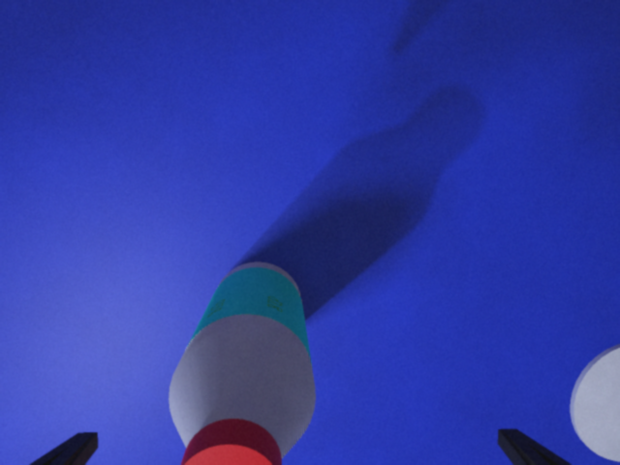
the bottle seen at (245, 373) camera depth	15.7 cm
distance from camera to the spot at pixel (373, 246)	29.5 cm
camera depth of the spot at pixel (126, 279)	28.8 cm
the bottle seen at (245, 373) / the spot at pixel (305, 312) distance	14.4 cm
